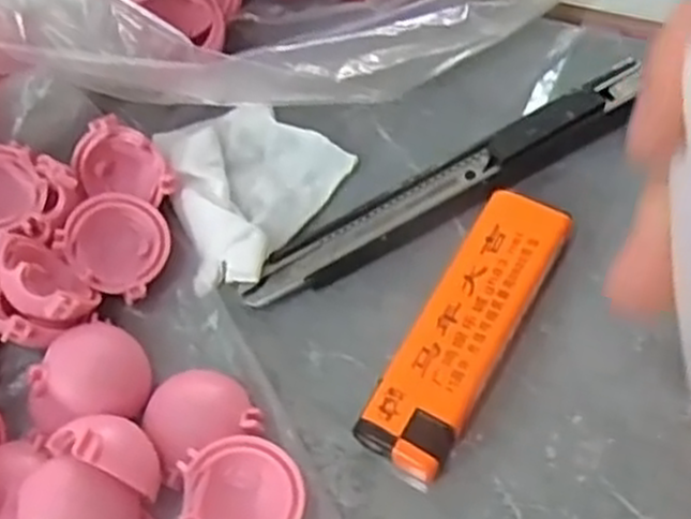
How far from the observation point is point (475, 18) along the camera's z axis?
26.1 cm

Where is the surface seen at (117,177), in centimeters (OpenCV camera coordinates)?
(-7.1, -2.6, 26.3)

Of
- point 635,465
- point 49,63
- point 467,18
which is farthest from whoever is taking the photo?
point 467,18

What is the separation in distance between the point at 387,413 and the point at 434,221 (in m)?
0.063

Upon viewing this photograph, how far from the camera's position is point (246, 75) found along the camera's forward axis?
9.53 inches

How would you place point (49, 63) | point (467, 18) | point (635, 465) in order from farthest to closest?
point (467, 18), point (49, 63), point (635, 465)

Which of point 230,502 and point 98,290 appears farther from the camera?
point 98,290

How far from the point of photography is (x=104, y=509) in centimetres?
20.3

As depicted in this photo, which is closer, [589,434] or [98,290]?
[589,434]

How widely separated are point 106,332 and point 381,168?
95 millimetres

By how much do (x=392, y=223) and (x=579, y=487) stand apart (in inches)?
3.36

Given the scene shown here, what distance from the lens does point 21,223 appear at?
24.4 cm

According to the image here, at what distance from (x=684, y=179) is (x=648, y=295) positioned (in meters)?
0.021

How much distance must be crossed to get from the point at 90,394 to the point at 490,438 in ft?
0.341

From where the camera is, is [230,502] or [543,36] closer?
[230,502]

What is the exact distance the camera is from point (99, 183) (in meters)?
0.260

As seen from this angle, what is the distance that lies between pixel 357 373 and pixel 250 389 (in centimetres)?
2.9

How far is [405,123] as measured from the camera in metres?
0.269

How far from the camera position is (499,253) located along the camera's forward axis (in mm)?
230

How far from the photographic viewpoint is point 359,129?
0.882ft

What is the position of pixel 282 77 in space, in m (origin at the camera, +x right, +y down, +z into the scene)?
(-0.018, -0.052, 0.245)

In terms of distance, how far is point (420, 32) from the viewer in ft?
0.835

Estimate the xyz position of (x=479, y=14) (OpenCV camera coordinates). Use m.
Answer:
(0.041, -0.075, 0.262)
